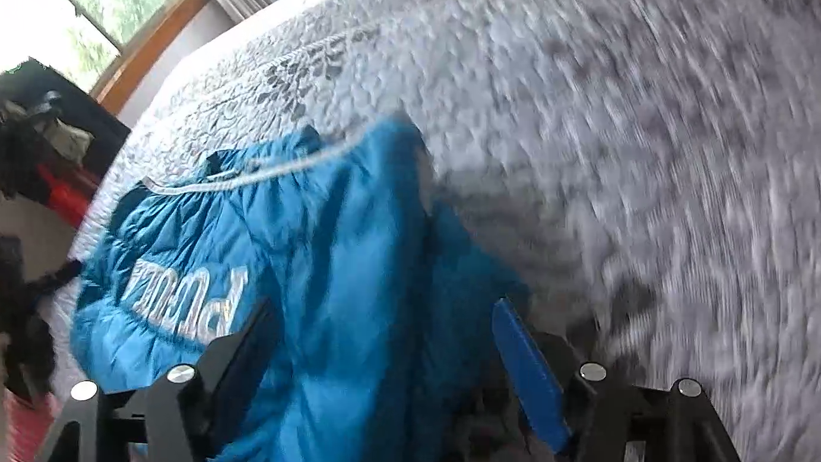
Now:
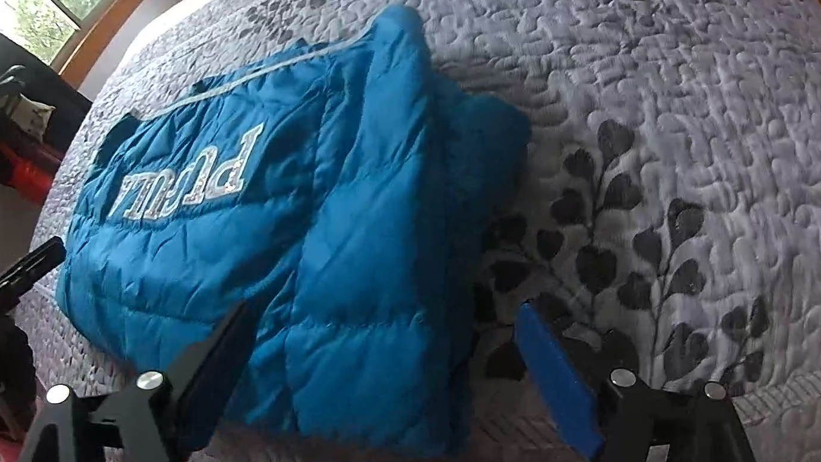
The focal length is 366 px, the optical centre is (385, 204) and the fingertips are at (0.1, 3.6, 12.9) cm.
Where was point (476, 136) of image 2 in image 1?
[459, 309]
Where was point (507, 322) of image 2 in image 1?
out of view
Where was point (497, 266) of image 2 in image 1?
[474, 437]
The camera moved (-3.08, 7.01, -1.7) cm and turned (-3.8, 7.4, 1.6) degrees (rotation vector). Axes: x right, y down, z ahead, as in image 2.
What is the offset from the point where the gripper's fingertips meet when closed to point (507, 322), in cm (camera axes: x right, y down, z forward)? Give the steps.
Match in image 1: out of view, so can't triangulate
Depth by eye ≈ 16.3 cm
Right of the camera ≈ 5.9 cm
Down from the camera ≈ 5.7 cm
From the fingertips = (right, down, depth) - fingertips = (5.9, 5.7, 16.3) - (0.1, 3.6, 12.9) = (5.8, 2.1, 3.4) cm
Would closing now pinch that exact spot? no
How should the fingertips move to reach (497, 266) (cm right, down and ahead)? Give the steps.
Match in image 1: (474, 437)
Lens distortion: too large to triangulate
Depth by eye ≈ 17.7 cm
Right of the camera ≈ 5.7 cm
Down from the camera ≈ 3.1 cm
From the fingertips = (right, down, depth) - fingertips = (5.7, 3.1, 17.7) - (0.1, 3.6, 12.9) = (5.6, -0.5, 4.8) cm
Would closing now pinch that exact spot? no
